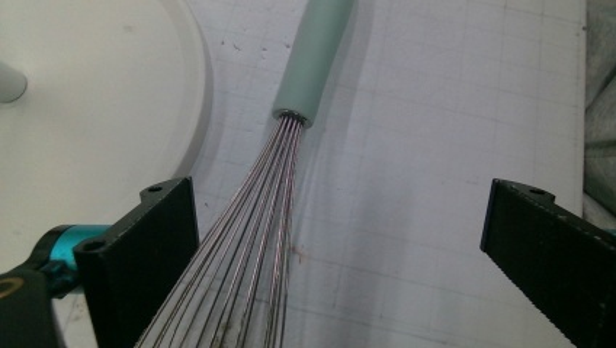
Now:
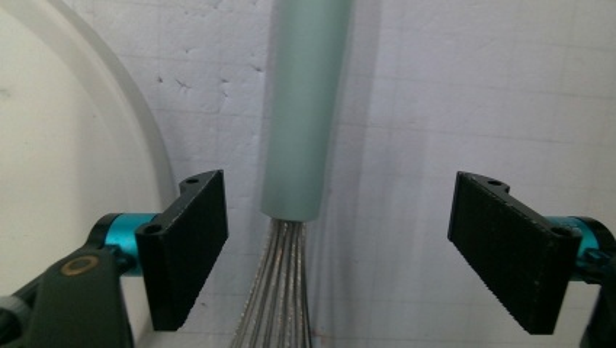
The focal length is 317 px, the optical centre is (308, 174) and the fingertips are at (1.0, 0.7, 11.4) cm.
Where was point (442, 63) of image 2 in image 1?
[412, 58]
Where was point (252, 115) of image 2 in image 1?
[277, 71]
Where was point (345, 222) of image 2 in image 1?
[333, 155]
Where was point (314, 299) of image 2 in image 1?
[299, 217]
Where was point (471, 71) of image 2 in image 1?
[433, 66]
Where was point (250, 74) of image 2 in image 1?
[281, 48]
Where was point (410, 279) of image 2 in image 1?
[384, 213]
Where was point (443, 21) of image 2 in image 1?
[413, 35]
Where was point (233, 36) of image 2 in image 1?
[275, 26]
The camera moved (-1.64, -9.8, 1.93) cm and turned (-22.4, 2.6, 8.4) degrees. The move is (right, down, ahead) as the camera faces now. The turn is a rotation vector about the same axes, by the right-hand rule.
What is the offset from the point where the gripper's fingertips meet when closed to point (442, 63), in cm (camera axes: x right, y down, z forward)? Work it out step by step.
In image 1: (412, 58)
Lens distortion: small
Corrected for the turn = (412, 58) rotated by (22.4, -2.6, -8.4) degrees = (390, -132)
Disparity in y = -132 - 63 = -195 px
Pixels from centre = -132 - 174 = -306 px
Depth = (focal length × move down - pixels from centre × move ahead) / disparity = (317 × (-9.8) - (-306) × 1.93) / (-195) = (-3106.6 - (-590.58)) / (-195) = -2516.02 / (-195) = 12.9 cm
Right of the camera = (x - centre x) × depth / focal length = (442 - 308) × 12.9 / 317 = 5.5 cm
Down from the camera = (y - centre y) × depth / focal length = (63 - 174) × 12.9 / 317 = -4.5 cm
Offset = (right, down, depth) - fingertips = (5.5, -4.5, 12.9) - (1.0, 0.7, 11.4) = (4.5, -5.2, 1.5) cm
Between the fingers? no
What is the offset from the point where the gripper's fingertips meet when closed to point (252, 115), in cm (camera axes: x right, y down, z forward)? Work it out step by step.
In image 1: (277, 71)
Lens distortion: small
Corrected for the turn = (277, 71) rotated by (22.4, -2.6, -8.4) degrees = (224, -88)
Disparity in y = -88 - 115 = -203 px
Pixels from centre = -88 - 174 = -262 px
Depth = (focal length × move down - pixels from centre × move ahead) / disparity = (317 × (-9.8) - (-262) × 1.93) / (-203) = (-3106.6 - (-505.66)) / (-203) = -2600.94 / (-203) = 12.8 cm
Right of the camera = (x - centre x) × depth / focal length = (252 - 308) × 12.8 / 317 = -2.3 cm
Down from the camera = (y - centre y) × depth / focal length = (115 - 174) × 12.8 / 317 = -2.4 cm
Offset = (right, down, depth) - fingertips = (-2.3, -2.4, 12.8) - (1.0, 0.7, 11.4) = (-3.3, -3.1, 1.4) cm
Between the fingers? no
